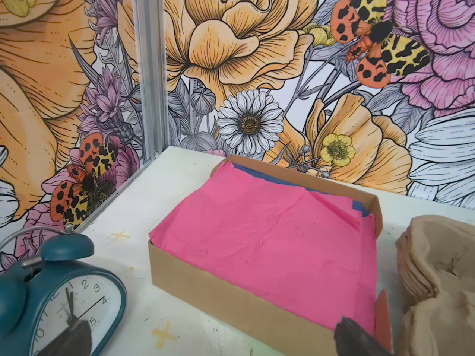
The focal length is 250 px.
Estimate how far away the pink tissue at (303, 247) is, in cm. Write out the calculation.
True span ≈ 21.1 cm
Opposite edges: (189, 195), (376, 280)
Apparent span = √((376 - 189)² + (280 - 195)²) = 205 px
Depth = focal length × true span / apparent span = 250 × 21.1 / 205 = 25.7 cm
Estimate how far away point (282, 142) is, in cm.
48.8
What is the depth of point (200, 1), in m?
0.41
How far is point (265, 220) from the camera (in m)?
0.30
